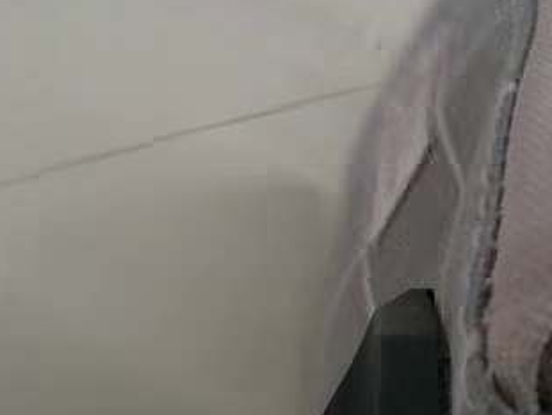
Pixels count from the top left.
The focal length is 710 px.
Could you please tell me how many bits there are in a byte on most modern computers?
Eight bits
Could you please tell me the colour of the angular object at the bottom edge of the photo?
The angular object at the bottom edge is black.
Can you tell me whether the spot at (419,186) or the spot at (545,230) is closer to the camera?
the spot at (545,230)
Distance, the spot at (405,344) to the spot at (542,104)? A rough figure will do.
3 cm
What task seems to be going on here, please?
Probably handling a fabric item
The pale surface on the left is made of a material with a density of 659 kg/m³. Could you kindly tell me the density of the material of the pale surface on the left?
659 kg/m³
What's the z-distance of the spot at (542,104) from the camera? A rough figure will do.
8 cm
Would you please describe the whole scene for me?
The left side shows a plain, pale surface crossed by a thin slanting line, with a soft shadow below it. On the right is some greyish-pink fabric with folds and a dark edge running down it. A dark angular shape, probably a gripper finger, reaches in from the bottom.
